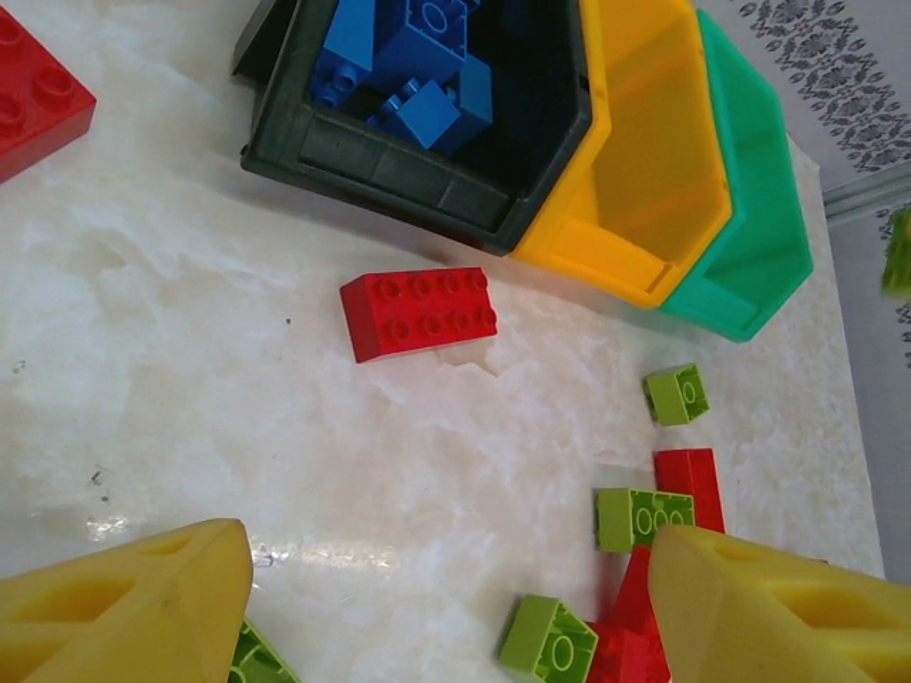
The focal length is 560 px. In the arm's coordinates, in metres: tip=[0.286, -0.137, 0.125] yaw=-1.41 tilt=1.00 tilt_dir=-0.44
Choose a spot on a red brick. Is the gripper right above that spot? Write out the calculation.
Red brick: pixel (419, 313)
Where the gripper would land: (211, 538)
Offset right in the picture ≈ 0.063 m
Offset up in the picture ≈ 0.086 m
Picture right, in the arm's axes = (cos(yaw), sin(yaw)) = (cos(-1.41), sin(-1.41)) = (0.160, -0.987)
Picture up, in the arm's axes = (-sin(yaw), cos(yaw)) = (0.987, 0.160)
Move = offset right · picture right + offset up · picture up = 0.063 · (0.160, -0.987) + 0.086 · (0.987, 0.160) = (0.095, -0.048) m
Target = tip + move = (0.286, -0.137) + (0.095, -0.048) = (0.381, -0.185) m
Distance to move = √(0.095² + (-0.048)²) = 0.106 m
Lined up (within 0.02 m)? 0.106 ≥ 0.02, so no
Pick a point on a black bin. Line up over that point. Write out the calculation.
Black bin: pixel (399, 164)
Where the gripper would land: (211, 538)
Offset right in the picture ≈ 0.034 m
Offset up in the picture ≈ 0.131 m
Picture right, in the arm's axes = (cos(yaw), sin(yaw)) = (cos(-1.41), sin(-1.41)) = (0.160, -0.987)
Picture up, in the arm's axes = (-sin(yaw), cos(yaw)) = (0.987, 0.160)
Move = offset right · picture right + offset up · picture up = 0.034 · (0.160, -0.987) + 0.131 · (0.987, 0.160) = (0.135, -0.013) m
Target = tip + move = (0.286, -0.137) + (0.135, -0.013) = (0.421, -0.150) m
Distance to move = √(0.135² + (-0.013)²) = 0.136 m
Lined up before the move (within 0.02 m)? 0.136 ≥ 0.02, so no
